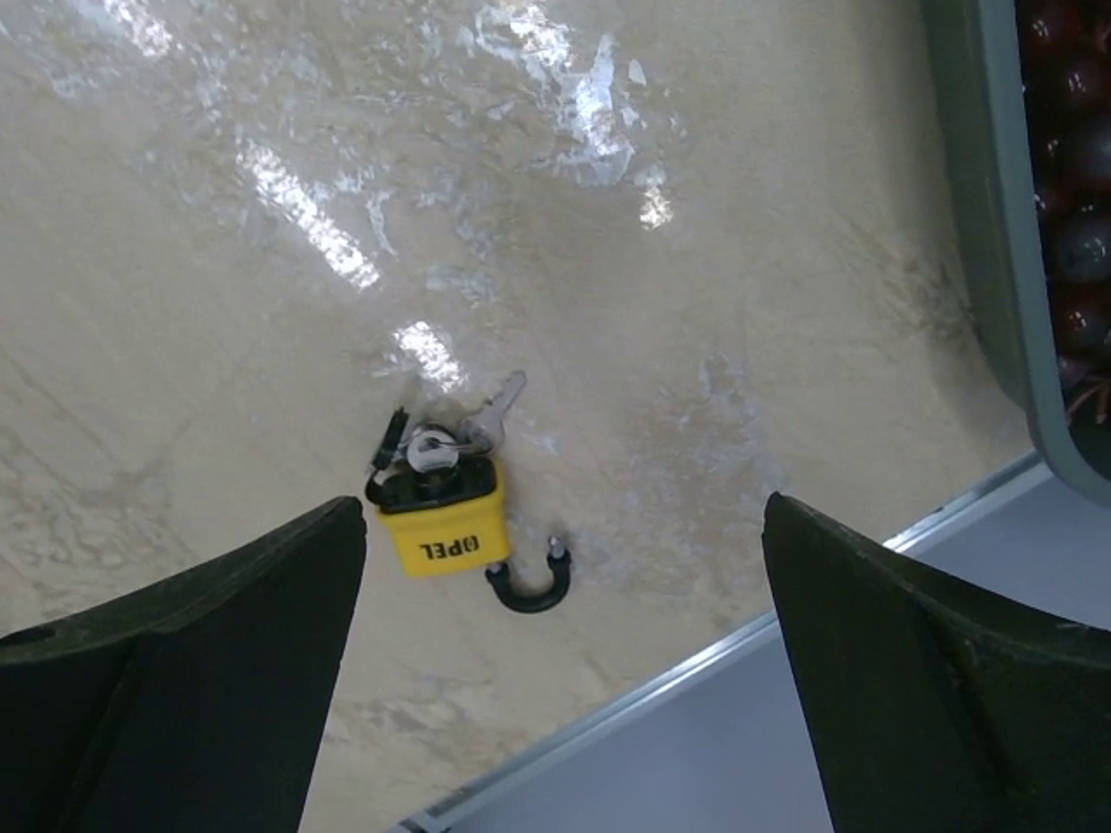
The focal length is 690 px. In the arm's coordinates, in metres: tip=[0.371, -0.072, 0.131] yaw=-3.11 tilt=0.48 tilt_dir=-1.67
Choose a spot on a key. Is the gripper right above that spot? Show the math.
Key: at (483, 429)
Where the gripper would land: (545, 349)
Error right in the picture ≈ -0.025 m
Error up in the picture ≈ -0.033 m
Picture right, in the arm's axes = (cos(yaw), sin(yaw)) = (cos(-3.11), sin(-3.11)) = (-1.000, -0.032)
Picture up, in the arm's axes = (-sin(yaw), cos(yaw)) = (0.032, -1.000)
Move = error right × picture right + error up × picture up = -0.025 × (-1.000, -0.032) + (-0.033) × (0.032, -1.000) = (0.024, 0.034) m
Goal = tip + move = (0.371, -0.072) + (0.024, 0.034) = (0.395, -0.038) m
Distance to move = √(0.024² + 0.034²) = 0.042 m
Lined up (within 0.02 m)? 0.042 ≥ 0.02, so no
